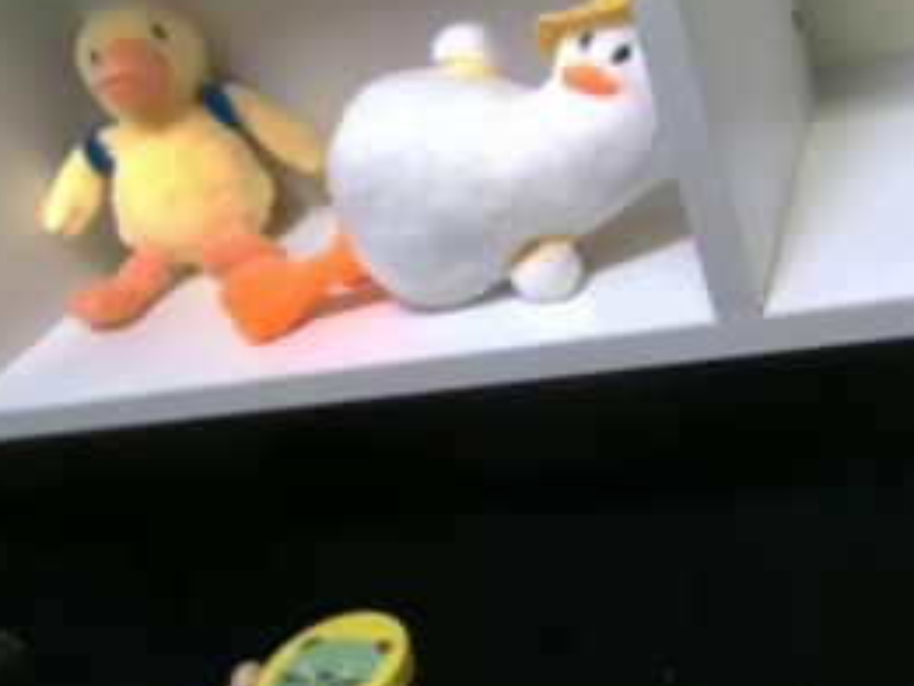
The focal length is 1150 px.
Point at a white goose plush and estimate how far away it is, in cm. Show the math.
Position in the image: (492, 166)
Edge pixels: (406, 75), (465, 298)
Apparent size = sqrt((465 - 406)**2 + (298 - 75)**2) = 231 px
Real size ~ 7.4 cm
Depth = focal length * real size / apparent size = 1150 * 7.4 / 231 = 36.8 cm
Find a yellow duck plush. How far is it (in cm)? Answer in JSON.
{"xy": [194, 187], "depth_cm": 47.1}
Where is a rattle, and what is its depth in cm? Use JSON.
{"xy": [334, 673], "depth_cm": 34.6}
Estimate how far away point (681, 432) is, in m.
0.434
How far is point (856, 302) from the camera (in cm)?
30.7
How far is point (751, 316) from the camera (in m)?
0.316
